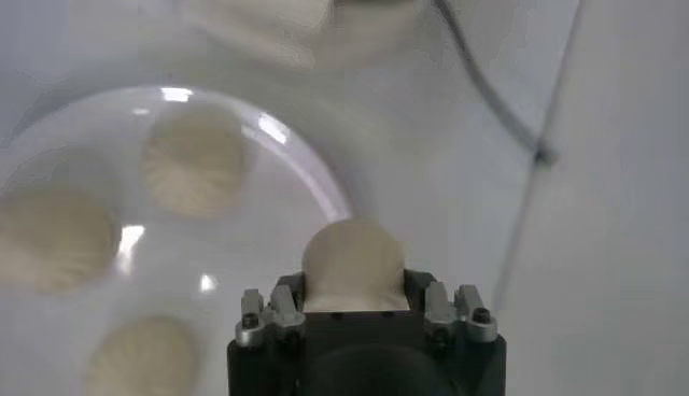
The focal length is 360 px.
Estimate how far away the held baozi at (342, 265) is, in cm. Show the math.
Real size ~ 6.6 cm
Edges: (301, 267), (404, 264)
Size in pixels = sqrt((404 - 301)**2 + (267 - 264)**2) = 103 px
Distance from the camera = focal length * real size / size in pixels = 360 * 6.6 / 103 = 23.1 cm
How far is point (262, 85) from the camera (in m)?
0.335
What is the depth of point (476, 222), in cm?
39.0
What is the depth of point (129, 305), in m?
0.302
